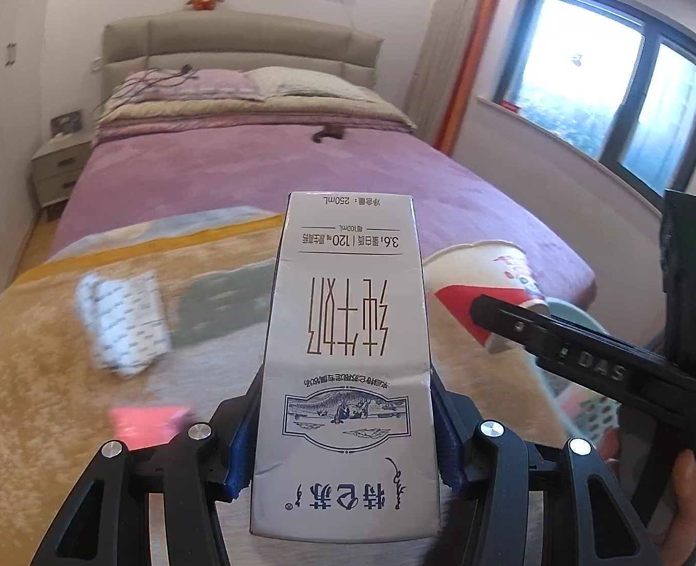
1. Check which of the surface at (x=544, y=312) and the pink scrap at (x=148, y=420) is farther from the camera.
the surface at (x=544, y=312)
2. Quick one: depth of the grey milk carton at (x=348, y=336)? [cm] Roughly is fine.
10 cm
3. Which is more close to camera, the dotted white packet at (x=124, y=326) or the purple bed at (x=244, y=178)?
the dotted white packet
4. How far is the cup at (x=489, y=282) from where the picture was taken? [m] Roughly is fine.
0.18 m
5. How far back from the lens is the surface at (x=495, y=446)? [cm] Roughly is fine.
6 cm
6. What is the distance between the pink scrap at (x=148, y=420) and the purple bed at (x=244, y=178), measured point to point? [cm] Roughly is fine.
81 cm
